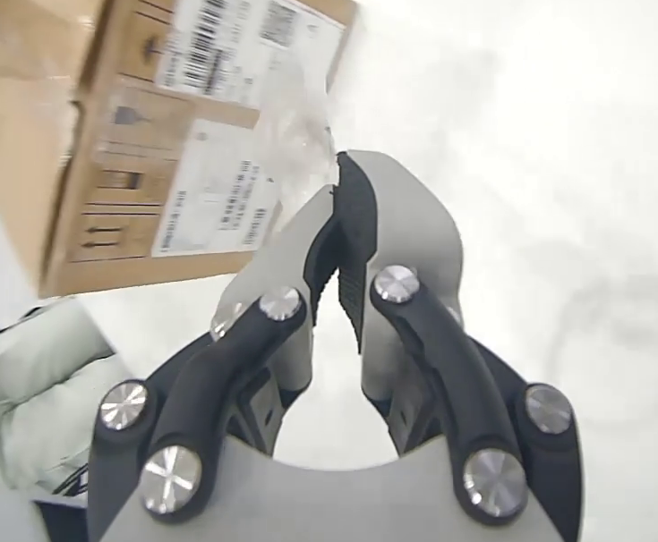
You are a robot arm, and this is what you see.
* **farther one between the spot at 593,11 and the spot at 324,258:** spot at 593,11
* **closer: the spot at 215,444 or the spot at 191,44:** spot at 215,444
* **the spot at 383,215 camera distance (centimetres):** 9.5
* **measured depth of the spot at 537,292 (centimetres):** 23.1
